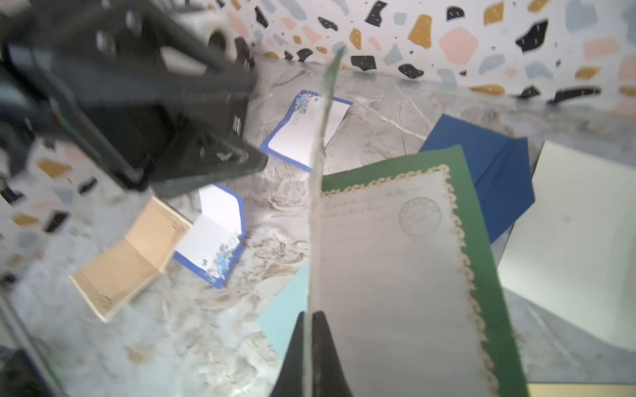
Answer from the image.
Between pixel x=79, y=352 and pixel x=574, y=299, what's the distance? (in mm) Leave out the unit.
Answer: 717
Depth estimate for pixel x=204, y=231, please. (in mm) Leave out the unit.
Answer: 406
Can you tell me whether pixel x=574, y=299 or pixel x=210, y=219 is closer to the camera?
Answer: pixel x=574, y=299
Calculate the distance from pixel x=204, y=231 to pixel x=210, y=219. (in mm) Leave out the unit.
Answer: 22
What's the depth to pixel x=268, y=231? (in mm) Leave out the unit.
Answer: 379
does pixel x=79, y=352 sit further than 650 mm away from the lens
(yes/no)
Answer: no
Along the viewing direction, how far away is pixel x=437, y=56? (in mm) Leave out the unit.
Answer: 399
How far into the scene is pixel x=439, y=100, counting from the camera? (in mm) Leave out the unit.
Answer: 405
